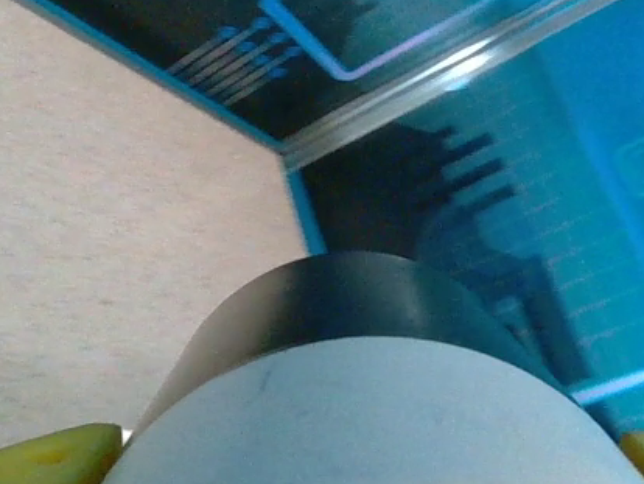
Pixel (x=439, y=232) and pixel (x=52, y=159) differ in depth, and the closer of them is pixel (x=52, y=159).
From the lens, pixel (x=153, y=333) is about 53.0 cm away.
Along the camera's viewing axis, pixel (x=67, y=382) is 43.5 cm out.
